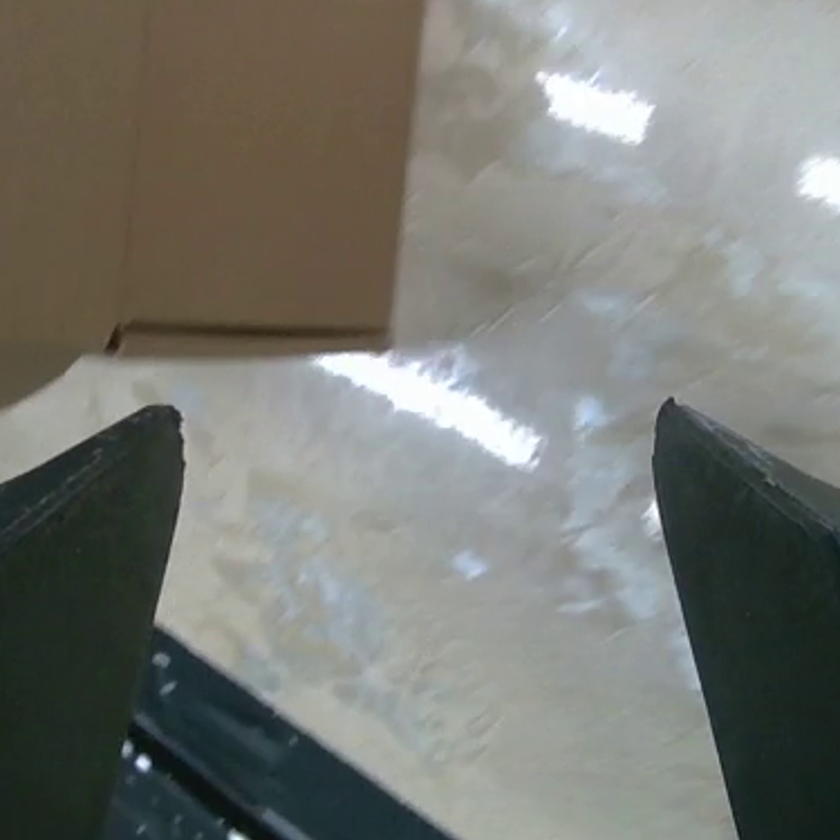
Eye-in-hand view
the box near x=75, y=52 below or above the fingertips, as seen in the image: above
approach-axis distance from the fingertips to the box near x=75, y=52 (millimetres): 48
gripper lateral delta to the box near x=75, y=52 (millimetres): left by 58
